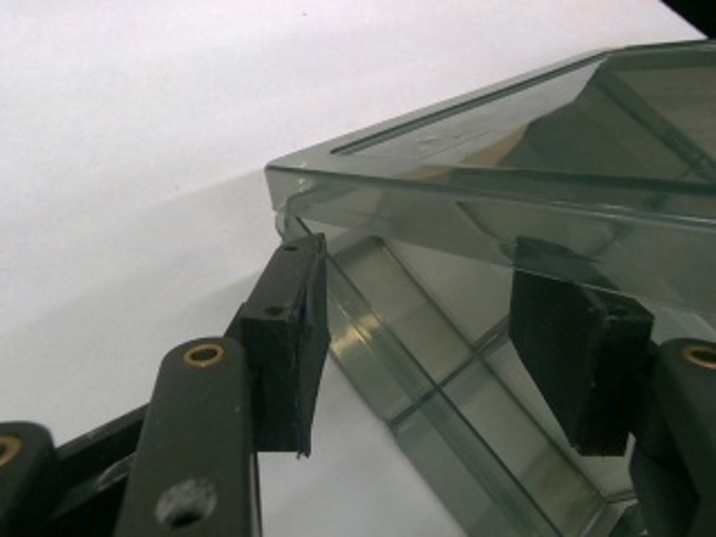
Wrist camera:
Along the depth axis, the spot at pixel (468, 59) lies beyond the spot at pixel (616, 482) by 13 centimetres.
The nearer to the camera, of the spot at pixel (479, 59) and the spot at pixel (61, 233), is the spot at pixel (61, 233).
The spot at pixel (672, 251) is at a depth of 6 centimetres.
Of the spot at pixel (245, 193) and the spot at pixel (567, 408), the one with the larger depth is the spot at pixel (245, 193).
The segment joining the spot at pixel (479, 59) and the spot at pixel (61, 233) has a length of 24 centimetres.
distance from the spot at pixel (567, 408) to the spot at pixel (245, 193) is roughly 14 centimetres
The distance from the spot at pixel (468, 59) to the spot at pixel (616, 482) is 23 centimetres.
